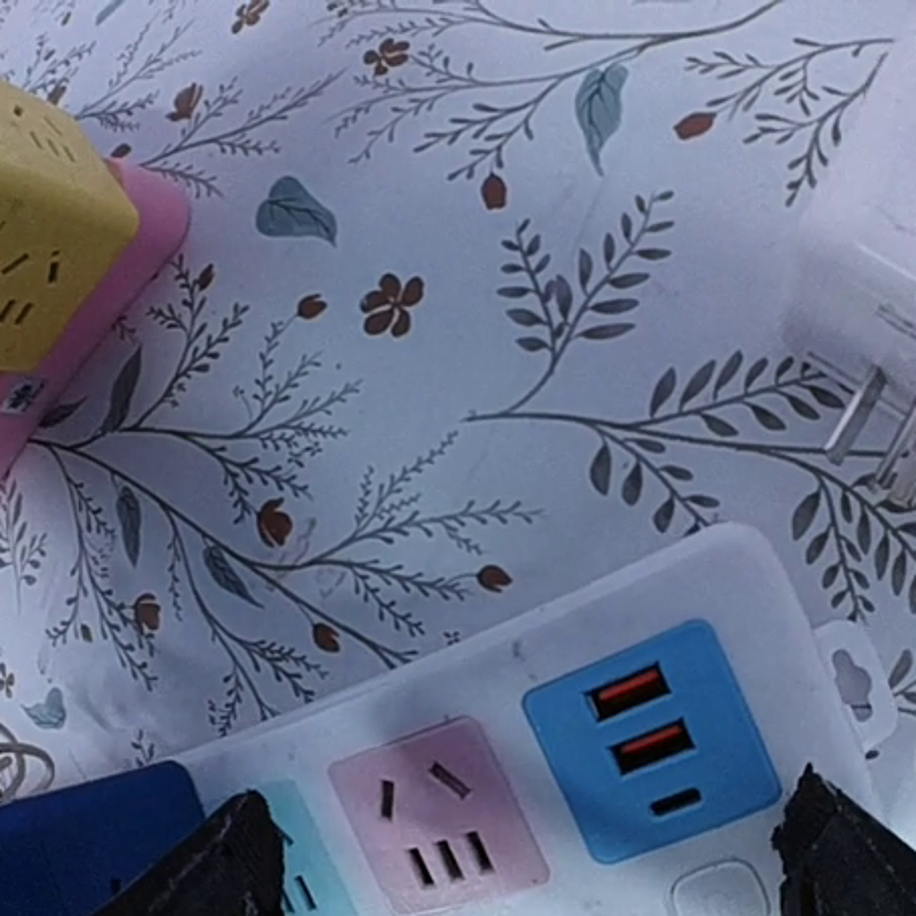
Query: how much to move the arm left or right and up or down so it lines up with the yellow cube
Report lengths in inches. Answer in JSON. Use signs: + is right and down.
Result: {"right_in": -4.4, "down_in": -3.6}
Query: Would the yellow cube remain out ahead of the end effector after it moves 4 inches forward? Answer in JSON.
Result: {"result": false}
